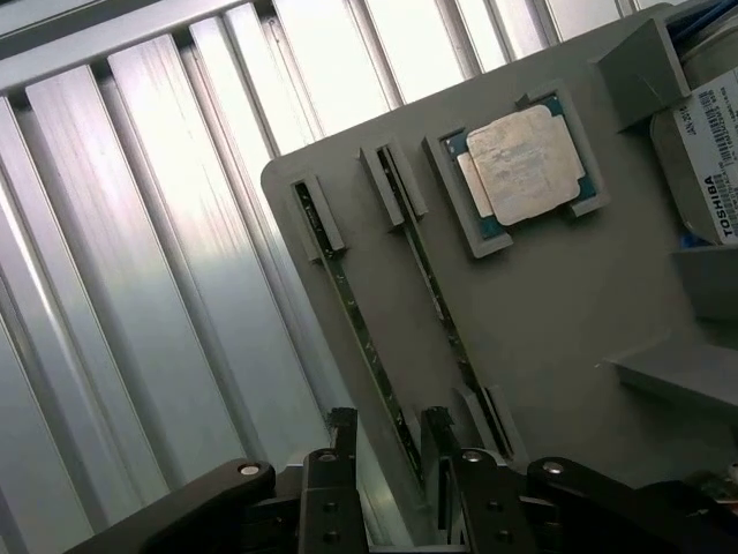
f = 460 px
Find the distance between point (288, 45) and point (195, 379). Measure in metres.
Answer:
Just about 0.161 m.
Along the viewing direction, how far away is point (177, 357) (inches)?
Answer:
Close to 8.3 in.
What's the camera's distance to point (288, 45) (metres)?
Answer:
I'd estimate 0.210 m.
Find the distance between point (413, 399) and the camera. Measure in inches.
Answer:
Looks like 8.0 in.
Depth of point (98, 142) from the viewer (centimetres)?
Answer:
The depth is 20.8 cm.
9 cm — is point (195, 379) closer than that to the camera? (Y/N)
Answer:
N
